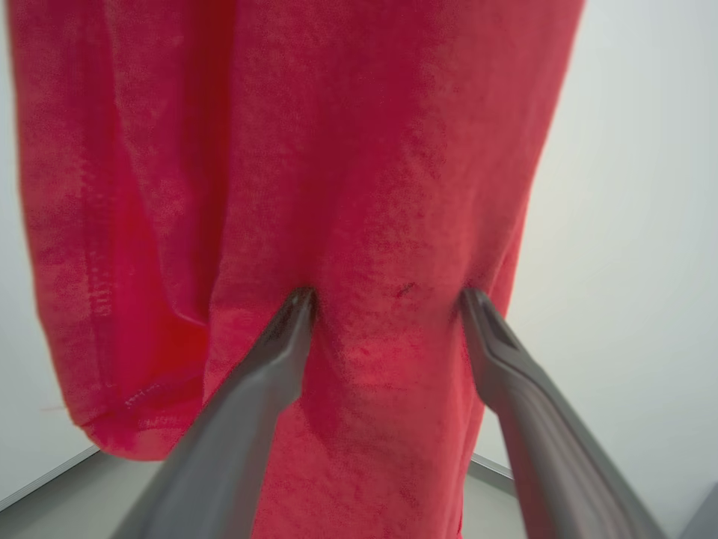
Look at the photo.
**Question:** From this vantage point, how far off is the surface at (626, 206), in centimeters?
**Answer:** ~45.0 centimeters

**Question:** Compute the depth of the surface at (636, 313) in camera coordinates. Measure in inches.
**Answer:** ~18.8 inches

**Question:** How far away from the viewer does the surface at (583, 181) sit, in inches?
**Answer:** ~18.4 inches

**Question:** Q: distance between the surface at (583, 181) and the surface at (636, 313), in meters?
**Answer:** ~0.195 meters

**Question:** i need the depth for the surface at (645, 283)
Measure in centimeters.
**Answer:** ~46.3 centimeters

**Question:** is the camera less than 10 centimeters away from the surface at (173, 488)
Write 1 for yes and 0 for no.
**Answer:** 1

